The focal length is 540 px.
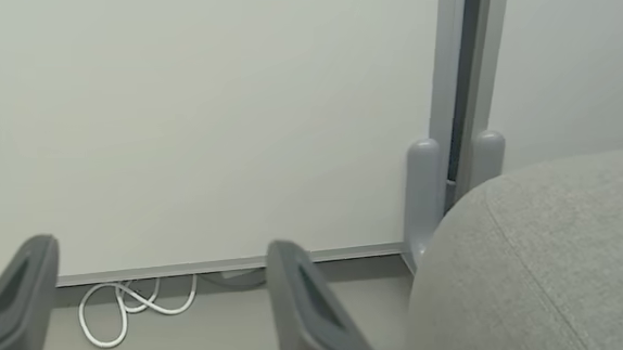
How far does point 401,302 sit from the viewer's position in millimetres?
838

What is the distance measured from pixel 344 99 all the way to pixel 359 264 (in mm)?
321

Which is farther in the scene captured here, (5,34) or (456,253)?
(5,34)

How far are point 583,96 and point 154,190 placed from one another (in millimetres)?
559

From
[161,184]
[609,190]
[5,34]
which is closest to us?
[609,190]

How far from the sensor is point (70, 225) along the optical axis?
0.73 meters

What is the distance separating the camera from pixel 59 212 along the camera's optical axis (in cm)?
72.4

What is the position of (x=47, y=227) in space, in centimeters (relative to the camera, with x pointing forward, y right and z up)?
(72.5, -39.1, -7.5)

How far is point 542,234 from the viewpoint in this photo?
1.289 ft

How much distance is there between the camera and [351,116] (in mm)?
731

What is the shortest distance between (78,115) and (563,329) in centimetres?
58.0

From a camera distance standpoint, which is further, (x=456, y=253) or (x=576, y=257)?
(x=456, y=253)

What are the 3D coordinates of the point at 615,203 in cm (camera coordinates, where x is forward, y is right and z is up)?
(39.8, 19.1, -2.0)

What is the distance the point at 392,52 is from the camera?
70.2 centimetres

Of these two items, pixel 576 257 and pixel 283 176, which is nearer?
pixel 576 257

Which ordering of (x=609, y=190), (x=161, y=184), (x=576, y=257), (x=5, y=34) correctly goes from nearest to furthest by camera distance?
(x=576, y=257)
(x=609, y=190)
(x=5, y=34)
(x=161, y=184)

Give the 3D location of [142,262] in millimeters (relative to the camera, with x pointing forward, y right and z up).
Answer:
(785, -259, -135)

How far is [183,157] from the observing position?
2.351 ft

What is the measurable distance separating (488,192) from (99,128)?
473mm

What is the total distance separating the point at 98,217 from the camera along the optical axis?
73.7 cm

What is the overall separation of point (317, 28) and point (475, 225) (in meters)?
0.34

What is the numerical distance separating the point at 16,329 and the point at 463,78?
72.2cm

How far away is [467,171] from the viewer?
0.79 meters
